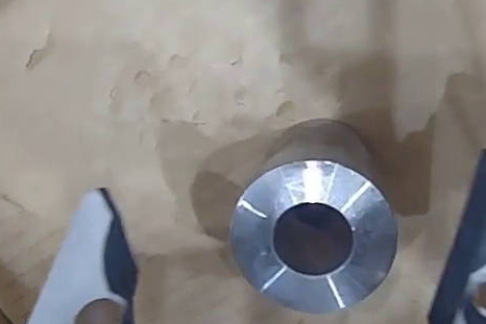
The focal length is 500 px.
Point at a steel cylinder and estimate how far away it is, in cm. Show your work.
Position in the image: (314, 283)
Edges: (257, 177), (389, 271)
Size in pixels = √((389 − 257)² + (271 − 177)²) = 162 px
Actual size ≈ 4.0 cm
Distance from the camera = focal length × actual size ÷ size in pixels = 500 × 4.0 ÷ 162 = 12.3 cm
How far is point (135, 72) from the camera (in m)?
0.160
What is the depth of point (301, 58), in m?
0.155
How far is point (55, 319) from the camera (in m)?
0.090
